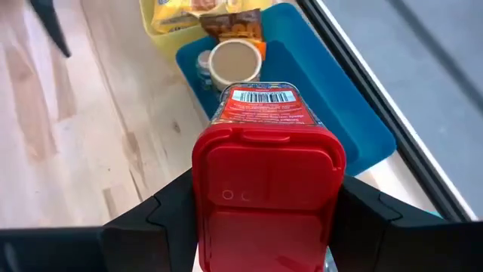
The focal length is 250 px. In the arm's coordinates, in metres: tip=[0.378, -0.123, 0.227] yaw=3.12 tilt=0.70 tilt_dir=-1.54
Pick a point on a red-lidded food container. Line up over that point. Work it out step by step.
Red-lidded food container: pixel (264, 152)
Spot straight below the gripper: (263, 177)
Gap right in the picture ≈ -0.001 m
Gap up in the picture ≈ 0.000 m
Picture right, in the arm's axes = (cos(yaw), sin(yaw)) = (cos(3.12), sin(3.12)) = (-1.000, 0.022)
Picture up, in the arm's axes = (-sin(yaw), cos(yaw)) = (-0.022, -1.000)
Move = gap right * picture right + gap up * picture up = -0.001 * (-1.000, 0.022) + 0.000 * (-0.022, -1.000) = (0.001, 0.000) m
New position = tip + move = (0.378, -0.123) + (0.001, 0.000) = (0.379, -0.123) m
Length of the move = sqrt(0.001^2 + 0.000^2) = 0.001 m
Lined up before the move (within 0.02 m)? 0.001 < 0.02, so yes
